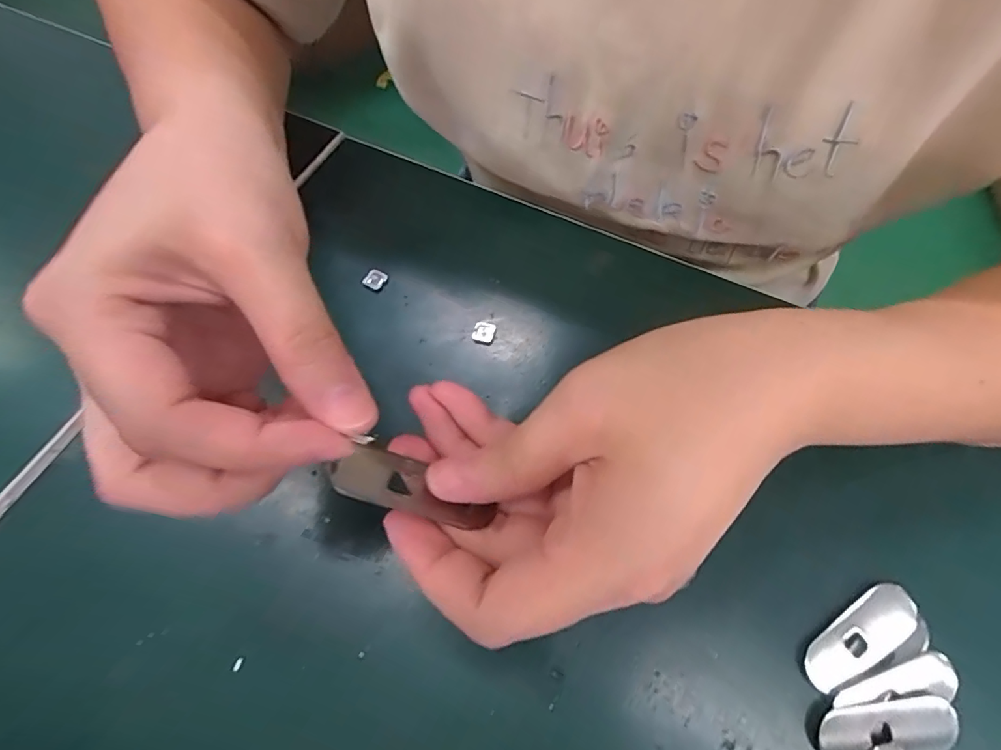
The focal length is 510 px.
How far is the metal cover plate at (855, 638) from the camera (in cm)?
19.7
